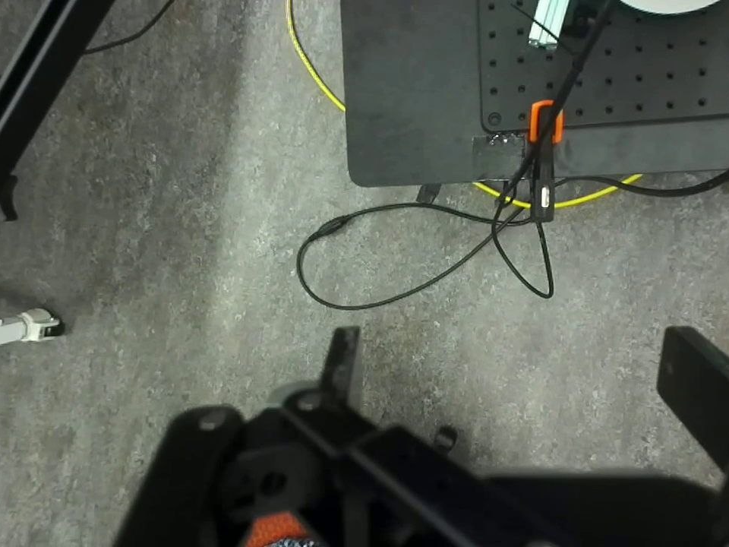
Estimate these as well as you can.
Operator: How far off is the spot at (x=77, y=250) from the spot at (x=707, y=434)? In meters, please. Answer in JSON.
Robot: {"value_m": 1.88}
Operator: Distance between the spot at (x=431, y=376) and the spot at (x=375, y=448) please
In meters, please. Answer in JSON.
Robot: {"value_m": 1.35}
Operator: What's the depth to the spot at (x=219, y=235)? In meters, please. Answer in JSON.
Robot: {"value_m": 1.59}
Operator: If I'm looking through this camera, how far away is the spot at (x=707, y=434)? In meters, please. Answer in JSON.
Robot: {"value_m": 0.13}
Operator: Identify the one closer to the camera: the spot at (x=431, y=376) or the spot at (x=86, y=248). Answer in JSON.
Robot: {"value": "spot at (x=431, y=376)"}
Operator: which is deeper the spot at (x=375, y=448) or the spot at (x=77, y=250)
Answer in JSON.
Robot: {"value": "spot at (x=77, y=250)"}
